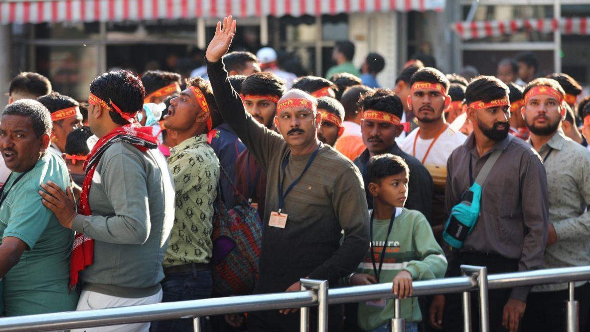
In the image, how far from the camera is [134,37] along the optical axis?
2745cm

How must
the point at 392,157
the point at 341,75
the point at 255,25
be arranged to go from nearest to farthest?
the point at 392,157, the point at 341,75, the point at 255,25

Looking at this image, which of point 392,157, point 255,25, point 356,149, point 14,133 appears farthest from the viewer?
point 255,25

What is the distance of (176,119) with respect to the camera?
8727mm

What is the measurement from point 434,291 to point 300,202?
1.17 meters

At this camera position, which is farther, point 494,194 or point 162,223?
point 494,194

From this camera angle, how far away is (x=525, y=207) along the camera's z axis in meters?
8.62

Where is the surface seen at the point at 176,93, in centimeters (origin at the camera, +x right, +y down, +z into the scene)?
(-100, -61, 1259)

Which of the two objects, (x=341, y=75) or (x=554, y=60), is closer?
(x=341, y=75)

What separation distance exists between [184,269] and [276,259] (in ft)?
2.17

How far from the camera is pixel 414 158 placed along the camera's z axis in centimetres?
945

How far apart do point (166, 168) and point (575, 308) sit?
224cm

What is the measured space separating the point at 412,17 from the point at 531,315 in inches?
690

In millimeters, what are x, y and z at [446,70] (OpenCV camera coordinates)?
(2611, -1642, 25773)

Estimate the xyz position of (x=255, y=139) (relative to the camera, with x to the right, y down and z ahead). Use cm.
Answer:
(-22, -15, 843)

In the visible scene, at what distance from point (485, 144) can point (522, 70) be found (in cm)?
1233

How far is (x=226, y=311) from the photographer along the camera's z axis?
617 cm

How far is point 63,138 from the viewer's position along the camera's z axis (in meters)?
10.4

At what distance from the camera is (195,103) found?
28.9ft

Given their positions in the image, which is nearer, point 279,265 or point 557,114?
point 279,265

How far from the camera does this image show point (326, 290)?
6470 millimetres

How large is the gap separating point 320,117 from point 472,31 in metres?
17.2

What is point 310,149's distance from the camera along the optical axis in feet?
26.3
